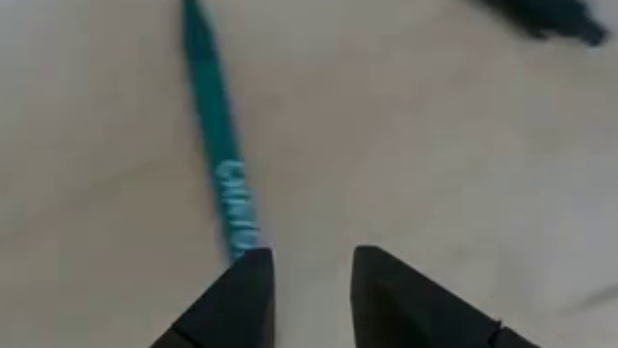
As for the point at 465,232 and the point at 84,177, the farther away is the point at 465,232.
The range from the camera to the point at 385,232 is 168 millimetres.
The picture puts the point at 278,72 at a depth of 150 millimetres.
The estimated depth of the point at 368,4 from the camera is 152 millimetres.
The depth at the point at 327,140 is 157 millimetres.
